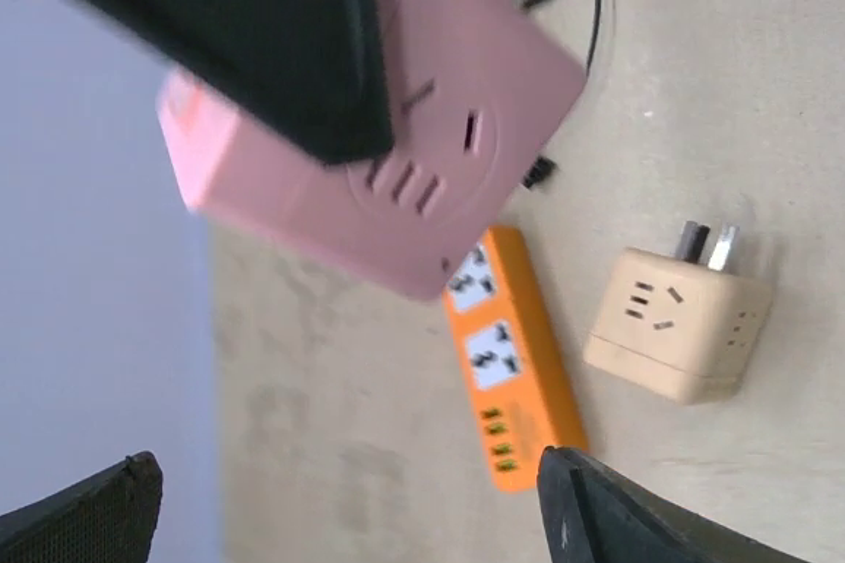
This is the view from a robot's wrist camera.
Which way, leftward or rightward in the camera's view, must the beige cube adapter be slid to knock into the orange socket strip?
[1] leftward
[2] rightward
1

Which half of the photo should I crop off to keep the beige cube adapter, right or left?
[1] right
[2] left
2

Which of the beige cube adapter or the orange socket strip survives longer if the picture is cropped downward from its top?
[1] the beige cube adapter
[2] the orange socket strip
2

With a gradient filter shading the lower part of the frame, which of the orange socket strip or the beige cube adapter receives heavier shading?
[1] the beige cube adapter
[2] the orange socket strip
2

